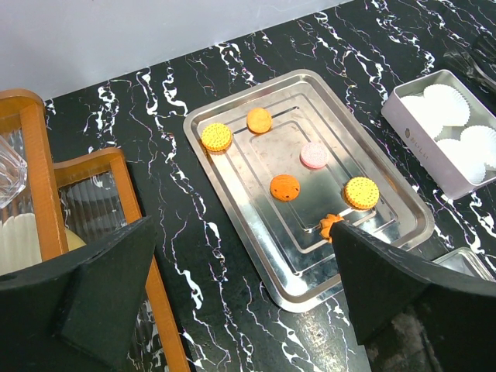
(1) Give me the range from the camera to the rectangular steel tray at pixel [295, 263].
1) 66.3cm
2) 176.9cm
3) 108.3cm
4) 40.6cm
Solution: 4) 40.6cm
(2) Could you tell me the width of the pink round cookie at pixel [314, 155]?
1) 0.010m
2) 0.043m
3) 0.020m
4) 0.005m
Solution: 2) 0.043m
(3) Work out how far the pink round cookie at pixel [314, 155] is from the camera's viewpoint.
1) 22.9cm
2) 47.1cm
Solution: 2) 47.1cm
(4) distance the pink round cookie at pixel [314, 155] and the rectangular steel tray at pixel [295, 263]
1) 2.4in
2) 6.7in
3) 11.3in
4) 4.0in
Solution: 2) 6.7in
